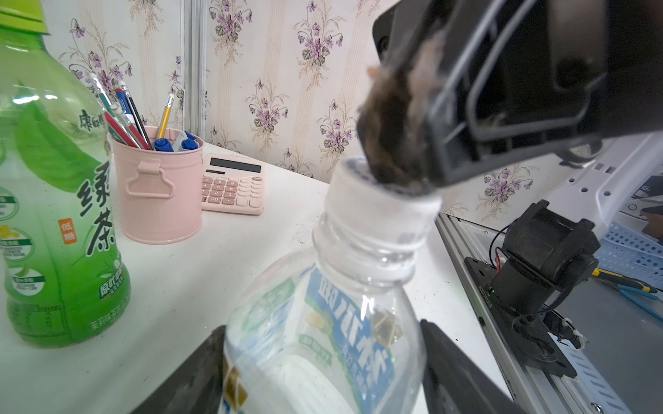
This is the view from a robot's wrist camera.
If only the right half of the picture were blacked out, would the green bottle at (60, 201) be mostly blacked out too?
no
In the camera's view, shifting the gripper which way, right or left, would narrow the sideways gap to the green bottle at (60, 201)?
left
